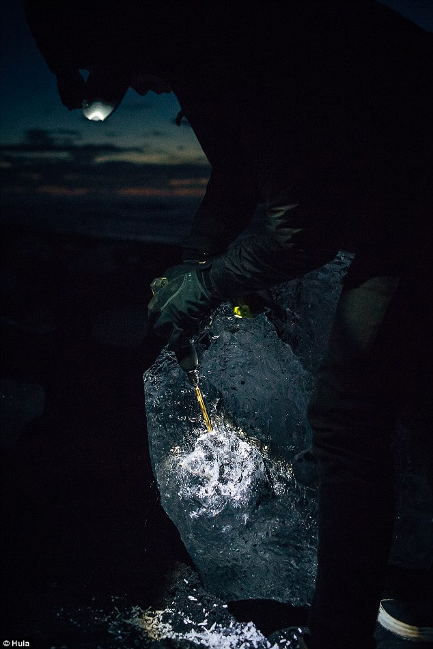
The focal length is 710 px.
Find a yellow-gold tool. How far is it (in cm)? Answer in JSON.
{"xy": [187, 359], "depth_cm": 157.9}
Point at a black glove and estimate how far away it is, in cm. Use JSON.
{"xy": [182, 303], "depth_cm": 144.5}
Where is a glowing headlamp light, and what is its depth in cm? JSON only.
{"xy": [99, 109], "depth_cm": 136.4}
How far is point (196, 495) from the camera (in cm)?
155.8
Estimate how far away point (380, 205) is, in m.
1.18
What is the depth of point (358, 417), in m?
1.20
